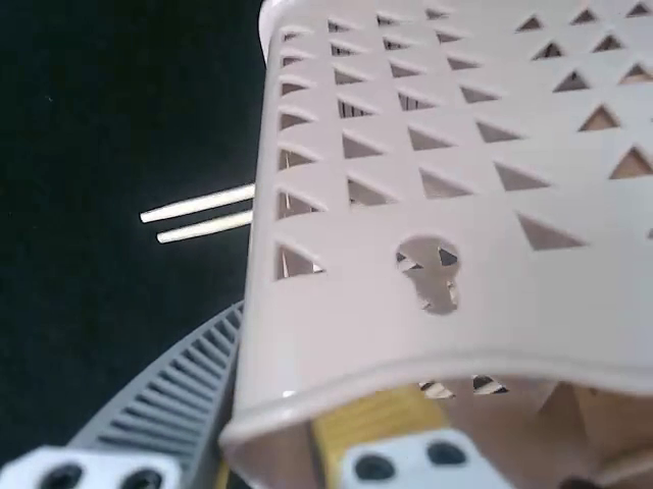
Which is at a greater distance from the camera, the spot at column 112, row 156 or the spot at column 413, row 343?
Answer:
the spot at column 112, row 156
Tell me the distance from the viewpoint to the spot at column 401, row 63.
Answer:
13.8 cm
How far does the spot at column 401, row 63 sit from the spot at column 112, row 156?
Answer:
15.0 cm
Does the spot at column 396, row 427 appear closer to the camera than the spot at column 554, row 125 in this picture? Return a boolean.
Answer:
true
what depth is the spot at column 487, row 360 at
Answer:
8.0 cm
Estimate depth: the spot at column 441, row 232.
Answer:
9.9 cm
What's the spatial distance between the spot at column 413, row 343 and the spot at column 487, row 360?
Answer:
1.3 cm
